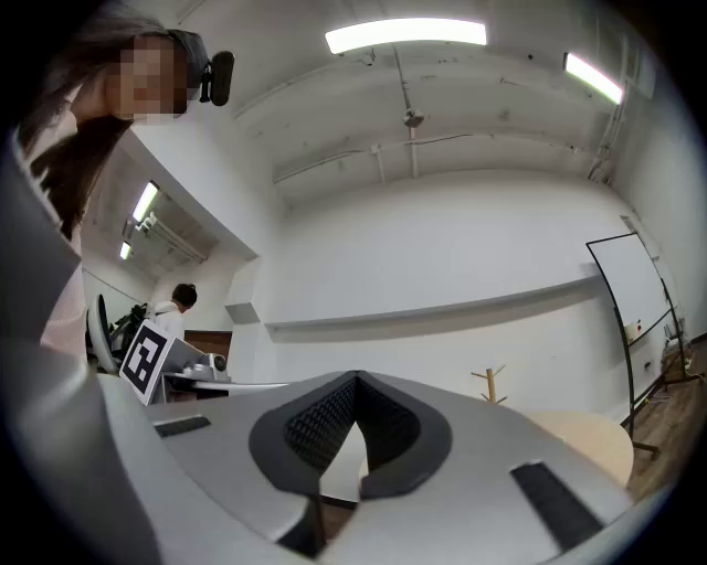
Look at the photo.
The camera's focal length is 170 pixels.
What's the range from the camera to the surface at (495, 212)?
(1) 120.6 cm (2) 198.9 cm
(1)
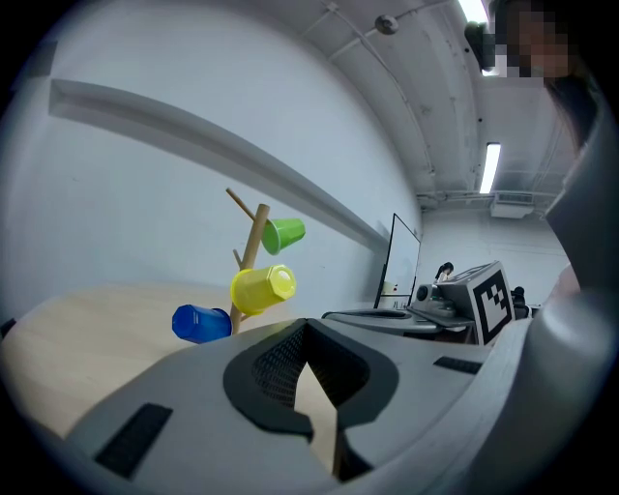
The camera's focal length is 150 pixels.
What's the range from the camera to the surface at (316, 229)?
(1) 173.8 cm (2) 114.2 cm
(2)
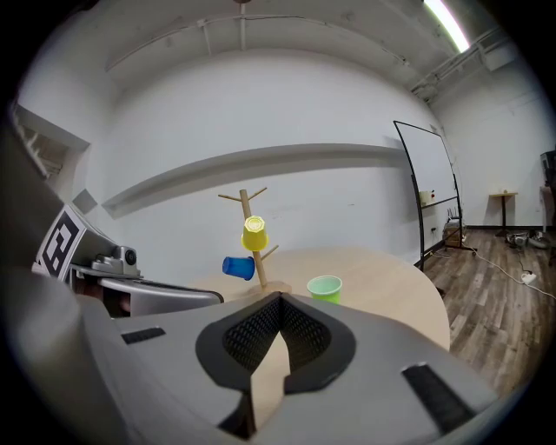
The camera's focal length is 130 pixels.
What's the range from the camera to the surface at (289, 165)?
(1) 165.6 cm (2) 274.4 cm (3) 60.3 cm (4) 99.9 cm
(4)
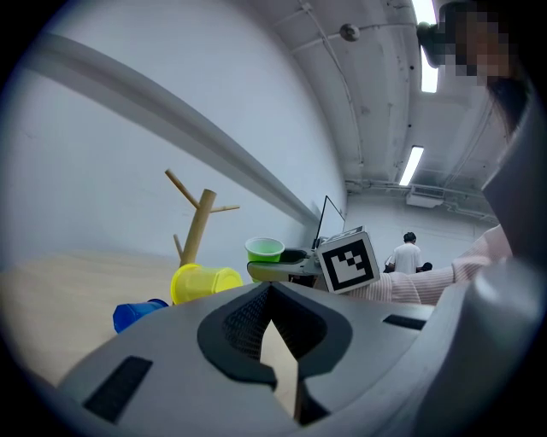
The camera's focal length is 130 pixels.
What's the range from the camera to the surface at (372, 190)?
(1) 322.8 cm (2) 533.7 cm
(1)
